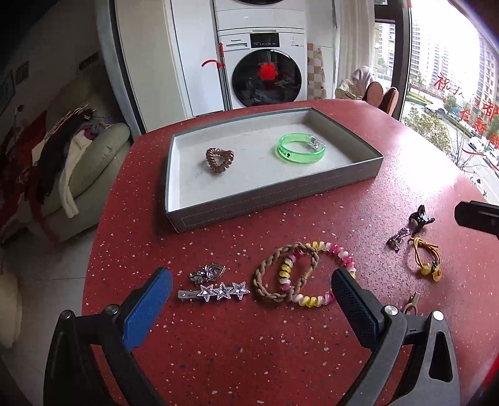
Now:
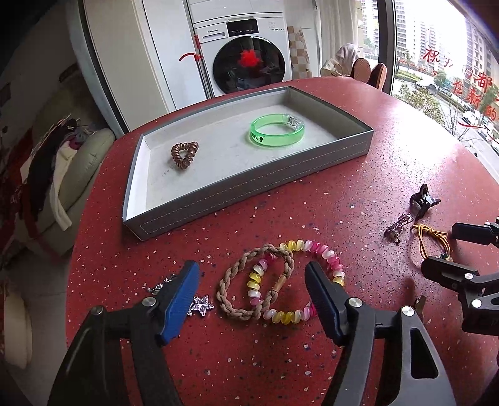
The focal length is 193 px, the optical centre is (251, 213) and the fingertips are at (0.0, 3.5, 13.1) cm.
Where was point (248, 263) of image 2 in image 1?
[280, 257]
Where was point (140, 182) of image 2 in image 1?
[176, 180]
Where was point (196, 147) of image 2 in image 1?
[233, 156]
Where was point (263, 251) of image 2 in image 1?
[293, 247]
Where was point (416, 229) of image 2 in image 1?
[412, 241]
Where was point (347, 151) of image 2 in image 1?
[360, 173]
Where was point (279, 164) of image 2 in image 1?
[307, 179]
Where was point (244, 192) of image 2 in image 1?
[274, 200]
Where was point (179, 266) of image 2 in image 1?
[217, 257]
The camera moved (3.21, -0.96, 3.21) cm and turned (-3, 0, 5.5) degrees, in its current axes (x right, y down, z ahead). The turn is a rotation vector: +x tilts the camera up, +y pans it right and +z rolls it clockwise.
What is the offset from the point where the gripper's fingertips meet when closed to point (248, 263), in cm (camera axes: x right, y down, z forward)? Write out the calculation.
Match in image 1: (280, 257)
Lens distortion: small
Corrected for the turn = (280, 257) rotated by (3, 0, -5.5) degrees = (283, 244)
Disparity in x = 283 - 248 = 35 px
Pixels from centre = 283 - 251 = 32 px
Depth = (focal length · move right - pixels from centre · move ahead) / disparity = (193 · 3.21 - 32 · 3.21) / 35 = (619.53 - 102.72) / 35 = 516.81 / 35 = 14.8 cm
Right of the camera = (x - centre x) · depth / focal length = (248 - 251) · 14.8 / 193 = -0.2 cm
Down from the camera = (y - centre y) · depth / focal length = (263 - 213) · 14.8 / 193 = 3.8 cm
From the fingertips = (right, down, depth) - fingertips = (-0.2, 3.8, 14.8) - (0.0, 3.5, 13.1) = (-0.2, 0.3, 1.7) cm
Between the fingers? no
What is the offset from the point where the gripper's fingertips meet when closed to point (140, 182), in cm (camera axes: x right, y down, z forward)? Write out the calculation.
Match in image 1: (176, 180)
Lens distortion: too large to triangulate
Depth ≈ 21.9 cm
Right of the camera ≈ -14.4 cm
Down from the camera ≈ -4.0 cm
From the fingertips = (right, down, depth) - fingertips = (-14.4, -4.0, 21.9) - (0.0, 3.5, 13.1) = (-14.4, -7.5, 8.8) cm
Between the fingers? no
